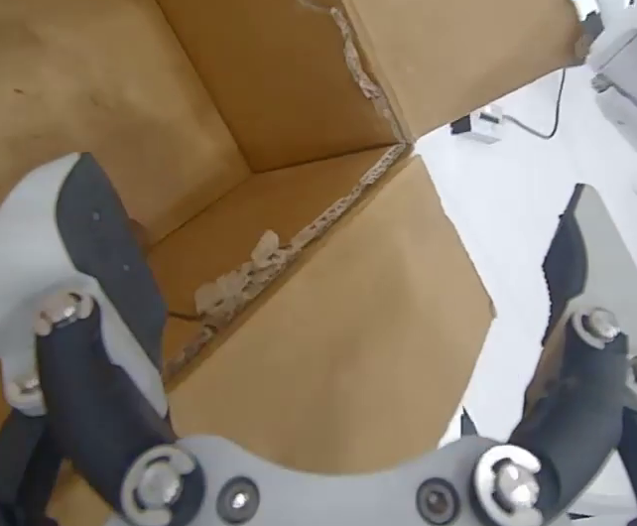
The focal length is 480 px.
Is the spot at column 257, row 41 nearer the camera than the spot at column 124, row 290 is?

No.

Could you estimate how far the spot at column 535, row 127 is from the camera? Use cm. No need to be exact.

203 centimetres.

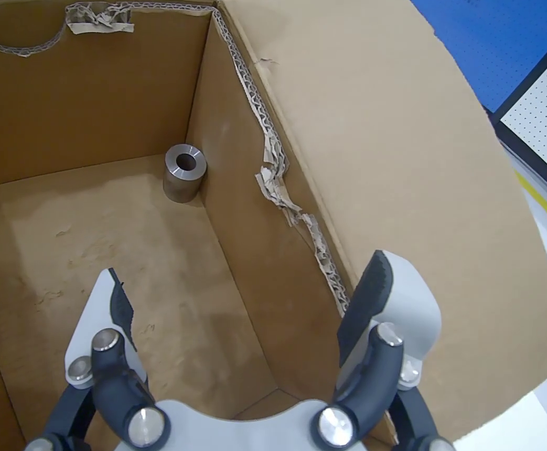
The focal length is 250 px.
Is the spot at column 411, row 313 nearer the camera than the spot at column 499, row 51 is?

Yes.

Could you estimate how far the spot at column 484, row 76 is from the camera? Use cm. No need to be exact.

176 centimetres.

